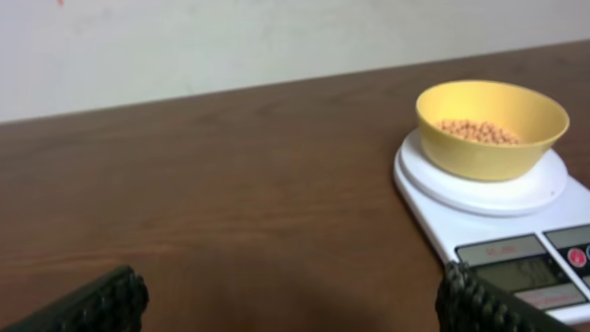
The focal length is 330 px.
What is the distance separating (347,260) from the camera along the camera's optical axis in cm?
26.6

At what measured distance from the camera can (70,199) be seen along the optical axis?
13.82 inches

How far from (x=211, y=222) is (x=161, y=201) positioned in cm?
6.8

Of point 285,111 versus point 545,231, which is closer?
point 545,231

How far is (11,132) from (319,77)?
49.7cm

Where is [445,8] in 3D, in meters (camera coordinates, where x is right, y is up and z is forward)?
(0.262, 0.274, 0.572)

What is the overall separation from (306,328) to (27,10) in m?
0.55

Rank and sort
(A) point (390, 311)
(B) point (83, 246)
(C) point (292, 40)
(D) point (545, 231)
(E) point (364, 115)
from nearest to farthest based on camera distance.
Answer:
1. (A) point (390, 311)
2. (D) point (545, 231)
3. (B) point (83, 246)
4. (E) point (364, 115)
5. (C) point (292, 40)

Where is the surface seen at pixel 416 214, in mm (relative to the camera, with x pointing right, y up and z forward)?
(104, -41, 282)

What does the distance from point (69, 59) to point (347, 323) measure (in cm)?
54.1

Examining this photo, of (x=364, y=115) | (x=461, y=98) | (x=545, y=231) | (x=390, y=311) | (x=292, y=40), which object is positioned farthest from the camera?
(x=292, y=40)

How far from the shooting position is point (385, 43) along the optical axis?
1.909ft

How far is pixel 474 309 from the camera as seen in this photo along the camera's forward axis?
82mm

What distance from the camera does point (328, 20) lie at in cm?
54.0

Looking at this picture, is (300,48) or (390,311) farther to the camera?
(300,48)

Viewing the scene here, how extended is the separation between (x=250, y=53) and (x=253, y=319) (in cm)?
43.2

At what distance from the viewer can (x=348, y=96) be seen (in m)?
0.52

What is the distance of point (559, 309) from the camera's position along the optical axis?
207 millimetres

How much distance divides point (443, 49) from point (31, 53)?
2.237 ft

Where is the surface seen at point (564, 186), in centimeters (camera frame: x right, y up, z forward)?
(22.4, -1.7, 27.0)

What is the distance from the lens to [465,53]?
629 mm

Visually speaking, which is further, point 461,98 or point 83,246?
point 461,98

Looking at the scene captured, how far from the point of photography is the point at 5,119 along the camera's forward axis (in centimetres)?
52.6
